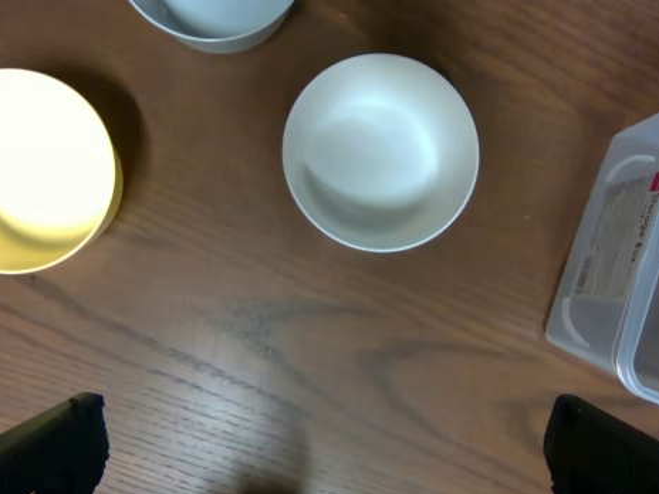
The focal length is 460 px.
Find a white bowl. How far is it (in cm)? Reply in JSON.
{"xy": [381, 134], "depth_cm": 32.1}
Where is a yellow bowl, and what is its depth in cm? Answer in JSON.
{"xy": [12, 169], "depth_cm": 30.6}
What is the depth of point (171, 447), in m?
0.32
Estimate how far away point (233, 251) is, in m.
0.32
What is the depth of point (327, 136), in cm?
31.9
